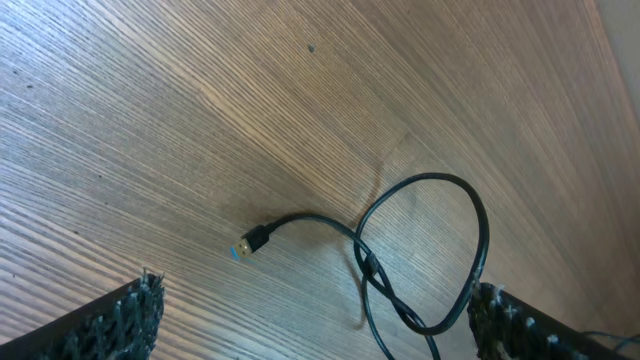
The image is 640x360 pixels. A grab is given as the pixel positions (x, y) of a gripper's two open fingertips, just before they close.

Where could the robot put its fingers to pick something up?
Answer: [[408, 334], [415, 303]]

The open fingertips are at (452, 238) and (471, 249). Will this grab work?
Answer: Yes

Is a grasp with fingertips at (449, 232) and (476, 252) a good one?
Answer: Yes

